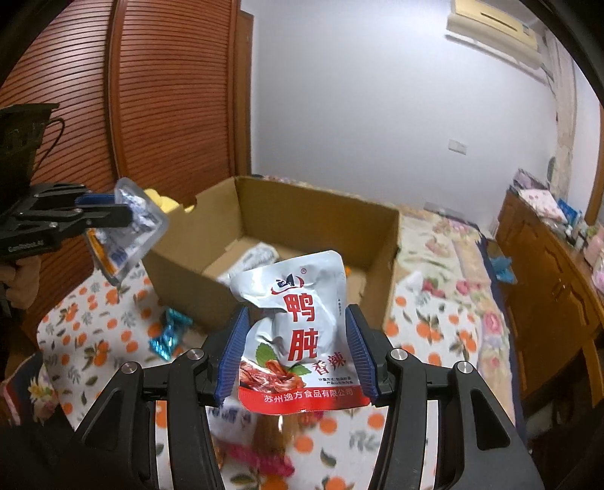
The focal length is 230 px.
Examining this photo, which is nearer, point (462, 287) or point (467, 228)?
point (462, 287)

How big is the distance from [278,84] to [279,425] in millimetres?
2332

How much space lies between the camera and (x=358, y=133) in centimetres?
176.8

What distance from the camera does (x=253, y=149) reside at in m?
2.255

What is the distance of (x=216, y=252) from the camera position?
15.94 inches

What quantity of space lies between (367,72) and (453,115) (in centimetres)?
77.4

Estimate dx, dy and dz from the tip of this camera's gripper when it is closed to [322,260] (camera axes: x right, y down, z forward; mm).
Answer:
(14, -30, 3)

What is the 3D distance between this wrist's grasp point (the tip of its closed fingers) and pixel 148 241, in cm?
13.7

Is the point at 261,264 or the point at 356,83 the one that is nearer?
the point at 261,264

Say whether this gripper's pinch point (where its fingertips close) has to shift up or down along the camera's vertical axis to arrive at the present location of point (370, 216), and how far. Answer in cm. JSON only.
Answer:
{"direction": "up", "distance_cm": 8.8}

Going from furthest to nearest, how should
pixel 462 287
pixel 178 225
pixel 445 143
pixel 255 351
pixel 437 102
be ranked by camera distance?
1. pixel 445 143
2. pixel 437 102
3. pixel 462 287
4. pixel 178 225
5. pixel 255 351

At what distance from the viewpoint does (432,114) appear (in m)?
1.397

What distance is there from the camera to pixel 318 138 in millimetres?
1933

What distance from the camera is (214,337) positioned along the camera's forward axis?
8.6cm

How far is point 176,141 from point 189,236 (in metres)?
0.792

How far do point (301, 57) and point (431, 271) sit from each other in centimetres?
198.8

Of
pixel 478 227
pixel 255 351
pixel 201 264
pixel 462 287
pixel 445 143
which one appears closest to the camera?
pixel 255 351

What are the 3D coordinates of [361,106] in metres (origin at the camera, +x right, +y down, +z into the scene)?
(0.546, -1.195, 1.624)

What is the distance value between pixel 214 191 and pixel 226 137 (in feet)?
3.220

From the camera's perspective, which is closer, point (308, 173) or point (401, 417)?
point (401, 417)

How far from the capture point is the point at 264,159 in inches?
89.32

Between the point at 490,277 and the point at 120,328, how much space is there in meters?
1.275

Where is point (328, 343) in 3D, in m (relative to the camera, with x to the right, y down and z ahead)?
(0.016, 0.047, 0.109)

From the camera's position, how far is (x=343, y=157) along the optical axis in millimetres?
1947

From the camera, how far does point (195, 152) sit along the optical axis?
997 mm

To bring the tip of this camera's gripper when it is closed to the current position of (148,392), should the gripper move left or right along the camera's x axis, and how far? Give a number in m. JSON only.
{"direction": "left", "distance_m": 0.052}

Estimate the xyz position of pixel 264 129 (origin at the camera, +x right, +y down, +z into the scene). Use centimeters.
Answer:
(-31.1, -119.8, 208.1)
